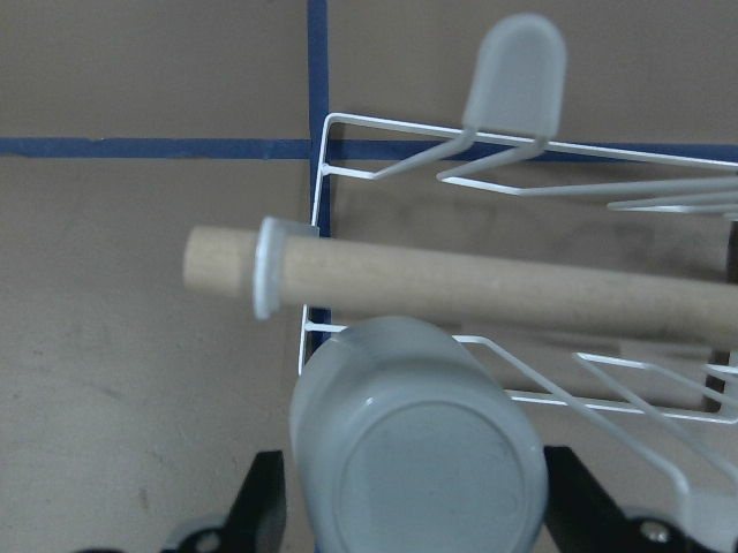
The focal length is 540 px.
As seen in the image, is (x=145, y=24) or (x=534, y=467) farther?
(x=145, y=24)

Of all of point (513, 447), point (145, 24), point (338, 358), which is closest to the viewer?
point (513, 447)

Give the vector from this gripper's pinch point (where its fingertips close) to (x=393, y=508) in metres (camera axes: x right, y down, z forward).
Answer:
(-0.007, -0.006, -0.041)

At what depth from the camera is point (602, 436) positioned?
0.283m

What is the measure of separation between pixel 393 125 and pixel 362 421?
0.601ft

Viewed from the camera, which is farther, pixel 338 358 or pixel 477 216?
pixel 477 216

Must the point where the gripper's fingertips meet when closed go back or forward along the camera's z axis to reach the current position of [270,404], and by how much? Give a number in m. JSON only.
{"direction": "forward", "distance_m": 0.117}

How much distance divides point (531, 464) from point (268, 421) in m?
0.182

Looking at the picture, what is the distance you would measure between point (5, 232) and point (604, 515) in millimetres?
288

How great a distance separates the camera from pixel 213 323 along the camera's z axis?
273 millimetres

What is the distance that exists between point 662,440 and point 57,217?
333mm

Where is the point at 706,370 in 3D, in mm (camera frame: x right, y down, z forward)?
(175, 49, 279)

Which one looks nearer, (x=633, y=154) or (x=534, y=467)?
(x=534, y=467)

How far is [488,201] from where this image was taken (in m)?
0.273

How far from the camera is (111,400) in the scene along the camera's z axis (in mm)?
274

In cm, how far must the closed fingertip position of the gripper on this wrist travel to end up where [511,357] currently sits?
13.2

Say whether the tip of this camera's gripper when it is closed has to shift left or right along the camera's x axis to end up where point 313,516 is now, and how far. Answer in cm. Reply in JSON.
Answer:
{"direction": "left", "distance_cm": 2.5}

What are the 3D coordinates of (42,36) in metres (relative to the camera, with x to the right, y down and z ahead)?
(-0.162, -0.118, 0.262)

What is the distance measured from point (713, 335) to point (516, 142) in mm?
181

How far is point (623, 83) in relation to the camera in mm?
272

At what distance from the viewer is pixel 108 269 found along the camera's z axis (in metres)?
0.270

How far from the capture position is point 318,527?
12.0 cm

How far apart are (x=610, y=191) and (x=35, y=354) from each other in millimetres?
305

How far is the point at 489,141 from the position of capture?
27.0 centimetres

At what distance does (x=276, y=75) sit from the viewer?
26.6 centimetres

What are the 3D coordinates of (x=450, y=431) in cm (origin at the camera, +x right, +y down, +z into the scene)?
(1.8, 3.5, 12.0)

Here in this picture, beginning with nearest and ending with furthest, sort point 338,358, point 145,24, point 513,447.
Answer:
point 513,447, point 338,358, point 145,24
